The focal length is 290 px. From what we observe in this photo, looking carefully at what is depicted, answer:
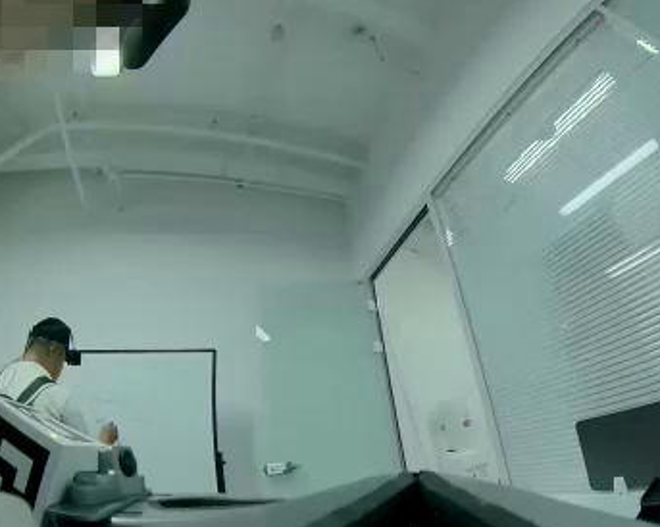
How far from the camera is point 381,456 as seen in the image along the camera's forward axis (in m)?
1.61

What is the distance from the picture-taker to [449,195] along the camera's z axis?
1523 mm

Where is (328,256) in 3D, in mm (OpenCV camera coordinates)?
(-18, -57, 2544)

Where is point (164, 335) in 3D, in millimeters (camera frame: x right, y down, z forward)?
(-1203, 458, 2026)

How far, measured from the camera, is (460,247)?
135.3cm

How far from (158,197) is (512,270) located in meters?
3.01

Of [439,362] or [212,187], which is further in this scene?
[212,187]

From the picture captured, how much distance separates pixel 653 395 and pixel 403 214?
1.68 meters

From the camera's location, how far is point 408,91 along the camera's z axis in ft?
7.03

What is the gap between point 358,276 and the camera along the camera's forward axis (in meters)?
2.43

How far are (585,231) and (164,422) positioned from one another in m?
2.09

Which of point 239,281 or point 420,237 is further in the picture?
point 239,281

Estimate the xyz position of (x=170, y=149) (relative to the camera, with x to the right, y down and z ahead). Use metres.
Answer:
(-1.448, -1.047, 2.620)

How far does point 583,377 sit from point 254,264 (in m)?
2.31

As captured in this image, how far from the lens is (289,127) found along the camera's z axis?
266.1 centimetres

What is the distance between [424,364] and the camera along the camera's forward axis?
1.69 meters

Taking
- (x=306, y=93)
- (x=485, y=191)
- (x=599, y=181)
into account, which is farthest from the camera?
(x=306, y=93)

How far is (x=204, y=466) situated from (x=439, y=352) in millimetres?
1447

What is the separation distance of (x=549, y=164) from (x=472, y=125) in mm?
583

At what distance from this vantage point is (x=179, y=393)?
1487 millimetres

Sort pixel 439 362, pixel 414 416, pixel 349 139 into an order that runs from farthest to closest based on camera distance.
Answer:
1. pixel 349 139
2. pixel 414 416
3. pixel 439 362

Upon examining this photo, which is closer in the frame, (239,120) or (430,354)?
(430,354)

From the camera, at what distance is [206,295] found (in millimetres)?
2238
